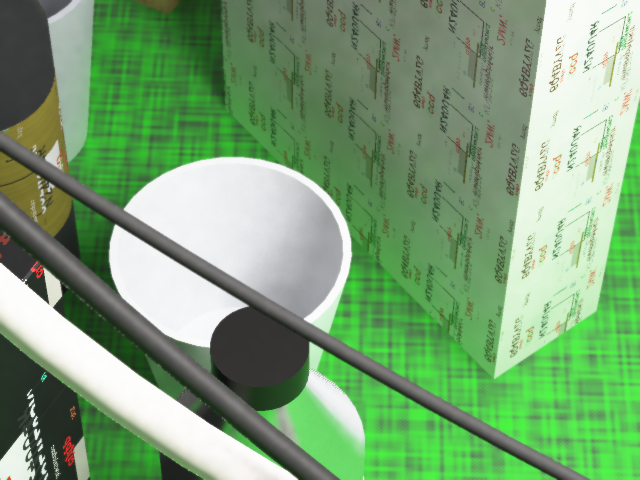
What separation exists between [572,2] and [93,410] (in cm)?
27.1

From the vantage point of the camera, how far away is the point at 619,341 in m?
0.826

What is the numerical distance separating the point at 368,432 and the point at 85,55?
0.649 feet

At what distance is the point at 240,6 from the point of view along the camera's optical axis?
2.738ft

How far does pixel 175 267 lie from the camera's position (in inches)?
31.55

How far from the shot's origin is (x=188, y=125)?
896 millimetres

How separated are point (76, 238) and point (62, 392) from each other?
21.1 cm

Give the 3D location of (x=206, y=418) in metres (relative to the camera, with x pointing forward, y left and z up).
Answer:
(0.619, 0.035, -0.055)

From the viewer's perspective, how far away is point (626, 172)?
2.892 feet

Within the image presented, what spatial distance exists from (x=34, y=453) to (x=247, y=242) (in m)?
0.196

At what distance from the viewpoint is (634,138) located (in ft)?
2.932

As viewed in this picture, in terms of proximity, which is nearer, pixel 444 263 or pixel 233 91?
pixel 444 263

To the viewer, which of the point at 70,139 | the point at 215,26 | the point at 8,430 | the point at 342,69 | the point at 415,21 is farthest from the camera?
the point at 215,26

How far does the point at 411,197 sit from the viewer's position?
31.17 inches

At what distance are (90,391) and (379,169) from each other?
40.8cm

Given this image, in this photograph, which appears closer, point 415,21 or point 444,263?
point 415,21

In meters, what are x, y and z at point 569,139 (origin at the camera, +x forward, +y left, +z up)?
(0.716, -0.089, 0.036)

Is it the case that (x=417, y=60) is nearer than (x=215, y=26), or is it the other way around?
(x=417, y=60)

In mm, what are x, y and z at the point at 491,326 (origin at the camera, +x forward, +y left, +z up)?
(790, -68, -34)

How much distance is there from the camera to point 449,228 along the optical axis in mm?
778

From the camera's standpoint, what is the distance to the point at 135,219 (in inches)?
14.36

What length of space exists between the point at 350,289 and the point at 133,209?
0.389 feet

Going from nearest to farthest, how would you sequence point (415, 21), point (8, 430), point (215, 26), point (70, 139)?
point (8, 430)
point (415, 21)
point (70, 139)
point (215, 26)
